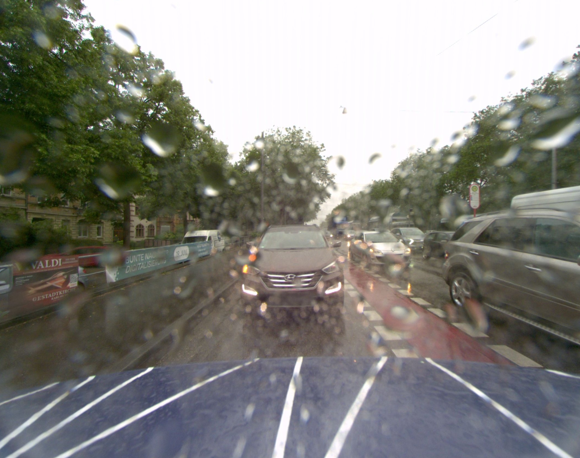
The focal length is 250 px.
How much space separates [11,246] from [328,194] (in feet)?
136

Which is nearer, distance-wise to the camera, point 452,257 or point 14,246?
point 452,257

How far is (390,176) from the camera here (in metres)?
74.6

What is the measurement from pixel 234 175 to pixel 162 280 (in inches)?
1054

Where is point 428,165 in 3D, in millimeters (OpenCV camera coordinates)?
(31731, -14448, 55710)

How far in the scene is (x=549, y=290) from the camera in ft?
8.74

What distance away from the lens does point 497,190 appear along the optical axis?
113 ft

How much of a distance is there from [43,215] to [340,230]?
3693cm

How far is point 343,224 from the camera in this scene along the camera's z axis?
4176cm

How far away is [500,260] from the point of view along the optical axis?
346 centimetres

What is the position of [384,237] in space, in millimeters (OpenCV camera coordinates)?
(3604, 327, 9282)

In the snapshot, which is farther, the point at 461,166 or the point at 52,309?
the point at 461,166

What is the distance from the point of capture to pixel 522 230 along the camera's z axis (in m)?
3.36

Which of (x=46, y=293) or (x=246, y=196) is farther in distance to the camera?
(x=246, y=196)

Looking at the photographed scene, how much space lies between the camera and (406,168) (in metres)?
66.6

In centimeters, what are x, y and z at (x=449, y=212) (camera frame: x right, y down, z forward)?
(3675, -375, 5547)

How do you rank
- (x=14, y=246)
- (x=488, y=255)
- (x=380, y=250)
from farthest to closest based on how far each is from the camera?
1. (x=14, y=246)
2. (x=380, y=250)
3. (x=488, y=255)

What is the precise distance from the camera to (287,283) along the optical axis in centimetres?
394

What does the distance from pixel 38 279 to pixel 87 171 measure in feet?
20.0

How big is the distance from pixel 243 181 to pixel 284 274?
1234 inches

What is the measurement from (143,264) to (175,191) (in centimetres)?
1431

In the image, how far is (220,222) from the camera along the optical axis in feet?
135

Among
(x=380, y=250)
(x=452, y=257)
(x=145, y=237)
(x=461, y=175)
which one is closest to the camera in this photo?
(x=452, y=257)
